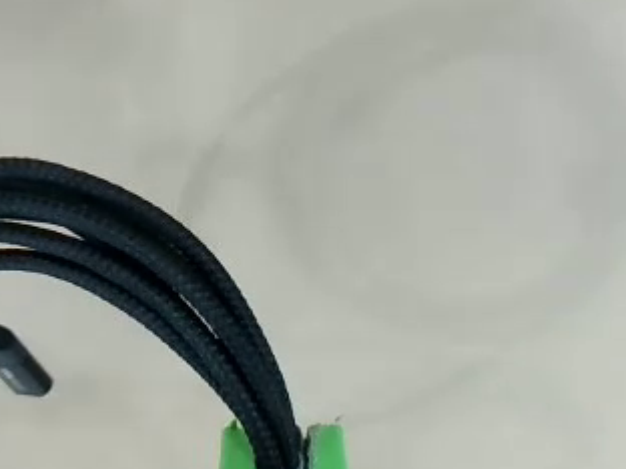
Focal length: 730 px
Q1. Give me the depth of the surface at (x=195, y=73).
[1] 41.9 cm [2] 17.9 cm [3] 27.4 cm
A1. [3]

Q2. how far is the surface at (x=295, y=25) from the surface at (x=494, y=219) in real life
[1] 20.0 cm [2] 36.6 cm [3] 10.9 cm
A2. [3]

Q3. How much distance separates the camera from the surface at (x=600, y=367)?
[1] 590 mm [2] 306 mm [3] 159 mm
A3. [2]

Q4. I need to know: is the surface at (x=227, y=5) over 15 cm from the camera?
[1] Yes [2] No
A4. [1]

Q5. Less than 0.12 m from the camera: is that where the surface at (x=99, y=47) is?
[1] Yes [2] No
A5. [2]

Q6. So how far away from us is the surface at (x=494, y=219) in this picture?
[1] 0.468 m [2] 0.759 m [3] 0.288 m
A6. [3]

